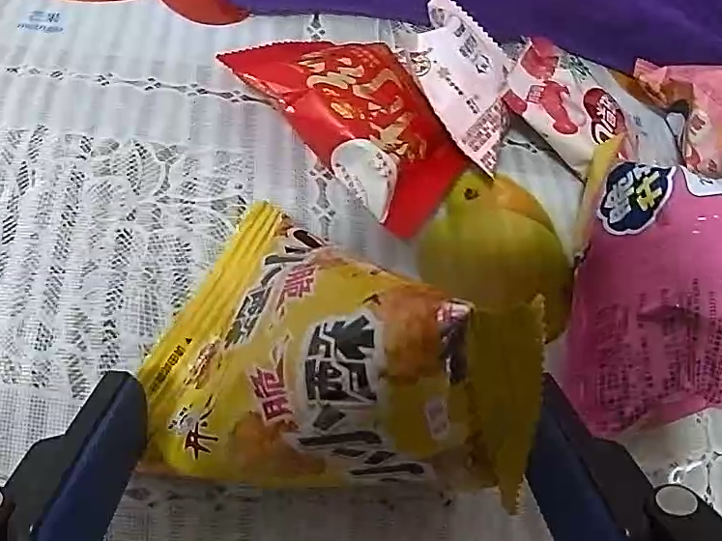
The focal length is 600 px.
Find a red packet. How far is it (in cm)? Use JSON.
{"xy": [351, 101], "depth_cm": 16.5}
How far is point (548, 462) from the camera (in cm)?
8.3
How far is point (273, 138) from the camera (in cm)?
17.8
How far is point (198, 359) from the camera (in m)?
0.11
